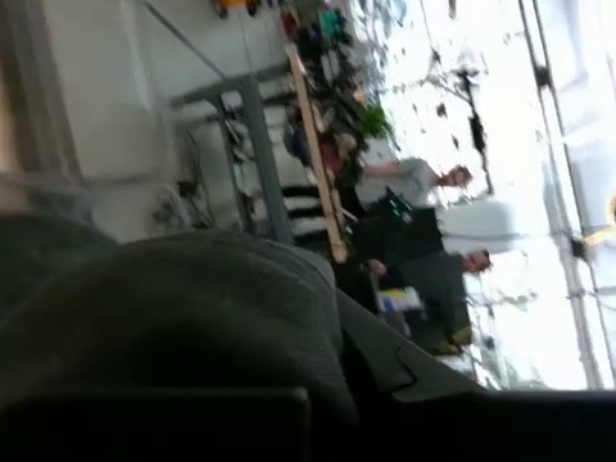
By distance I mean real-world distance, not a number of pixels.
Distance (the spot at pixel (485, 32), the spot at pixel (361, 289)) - 238.7 cm.
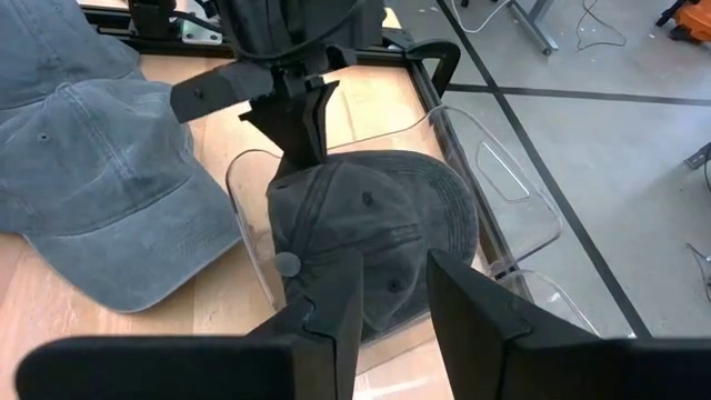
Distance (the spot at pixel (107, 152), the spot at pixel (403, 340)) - 30.5 cm.
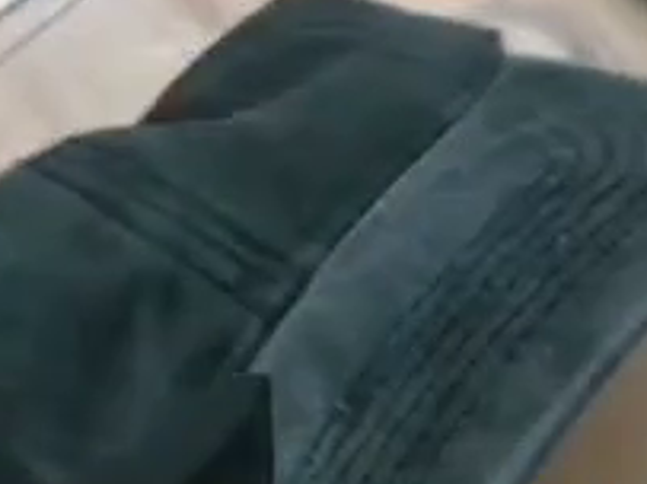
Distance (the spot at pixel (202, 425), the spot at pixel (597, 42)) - 22.5 cm.
